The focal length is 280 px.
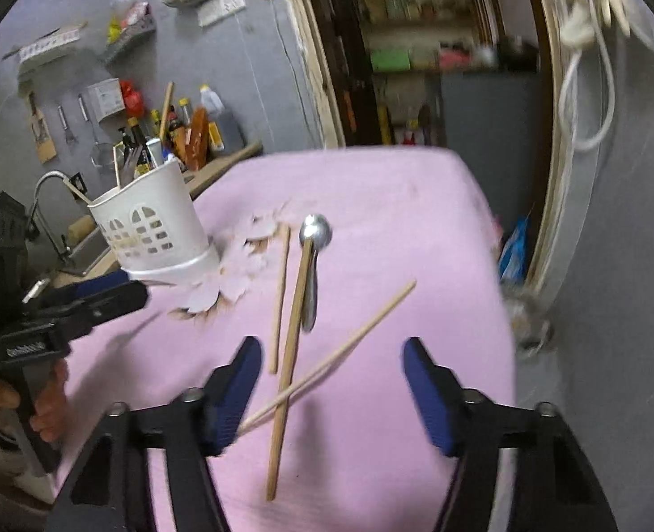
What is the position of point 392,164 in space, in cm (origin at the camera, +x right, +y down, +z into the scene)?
(10.3, -15.9, 40.2)

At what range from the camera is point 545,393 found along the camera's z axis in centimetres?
61.9

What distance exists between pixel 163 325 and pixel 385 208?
0.265 m

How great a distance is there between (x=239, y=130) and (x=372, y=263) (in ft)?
2.594

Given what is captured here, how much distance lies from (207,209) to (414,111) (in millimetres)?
1743

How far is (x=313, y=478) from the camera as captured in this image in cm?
11.3

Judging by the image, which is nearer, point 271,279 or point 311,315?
point 311,315

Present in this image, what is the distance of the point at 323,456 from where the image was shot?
0.401 ft

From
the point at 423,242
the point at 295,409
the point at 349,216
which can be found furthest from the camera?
the point at 349,216

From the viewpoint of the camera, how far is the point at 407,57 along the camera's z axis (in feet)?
4.329

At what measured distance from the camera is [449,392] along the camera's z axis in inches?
2.95

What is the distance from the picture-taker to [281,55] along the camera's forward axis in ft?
1.974

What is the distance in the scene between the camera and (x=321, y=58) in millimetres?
612

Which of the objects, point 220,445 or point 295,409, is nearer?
point 220,445

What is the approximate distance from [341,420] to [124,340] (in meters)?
0.241

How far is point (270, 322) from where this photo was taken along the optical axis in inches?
8.27

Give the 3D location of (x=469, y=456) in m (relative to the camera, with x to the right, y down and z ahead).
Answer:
(0.035, 0.047, 0.049)

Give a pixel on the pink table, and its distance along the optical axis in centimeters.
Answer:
[421,221], 26.0 centimeters

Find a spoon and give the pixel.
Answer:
(312, 262)
